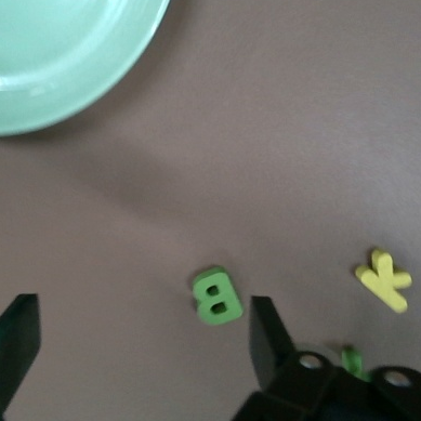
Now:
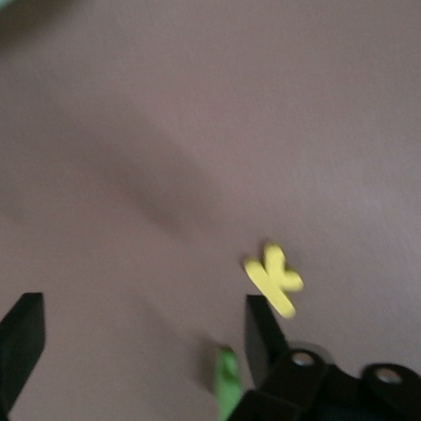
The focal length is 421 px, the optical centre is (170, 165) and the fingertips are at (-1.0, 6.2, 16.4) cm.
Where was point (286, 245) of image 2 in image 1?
[392, 250]
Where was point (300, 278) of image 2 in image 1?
[410, 277]
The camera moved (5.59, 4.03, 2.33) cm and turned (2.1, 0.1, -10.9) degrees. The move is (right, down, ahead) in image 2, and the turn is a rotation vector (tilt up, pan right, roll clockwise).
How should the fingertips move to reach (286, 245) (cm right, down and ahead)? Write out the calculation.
In image 1: (392, 250)
Lens distortion: small
Corrected for the turn = (392, 250) rotated by (-2.1, -0.1, 10.9) degrees = (372, 307)
Disparity in x = 372 − 286 = 86 px
Pixels from centre = 372 − 170 = 202 px
Depth = (focal length × move right − pixels from centre × move ahead) / disparity = (421 × 5.59 − 202 × 2.33) / 86 = (2353.39 − 470.66) / 86 = 1882.73 / 86 = 21.9 cm
Right of the camera = (x − centre x) × depth / focal length = (286 − 170) × 21.9 / 421 = 6.0 cm
Down from the camera = (y − centre y) × depth / focal length = (245 − 165) × 21.9 / 421 = 4.2 cm
From the fingertips = (right, down, depth) − fingertips = (6.0, 4.2, 21.9) − (-1.0, 6.2, 16.4) = (7.0, -2.0, 5.5) cm
Between the fingers? no
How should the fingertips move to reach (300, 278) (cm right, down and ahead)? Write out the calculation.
In image 1: (410, 277)
Lens distortion: small
Corrected for the turn = (410, 277) rotated by (-2.1, -0.1, 10.9) degrees = (385, 338)
Disparity in x = 385 − 300 = 85 px
Pixels from centre = 385 − 170 = 215 px
Depth = (focal length × move right − pixels from centre × move ahead) / disparity = (421 × 5.59 − 215 × 2.33) / 85 = (2353.39 − 500.95) / 85 = 1852.44 / 85 = 21.8 cm
Right of the camera = (x − centre x) × depth / focal length = (300 − 170) × 21.8 / 421 = 6.7 cm
Down from the camera = (y − centre y) × depth / focal length = (278 − 165) × 21.8 / 421 = 5.9 cm
From the fingertips = (right, down, depth) − fingertips = (6.7, 5.9, 21.8) − (-1.0, 6.2, 16.4) = (7.7, -0.3, 5.4) cm
Between the fingers? no
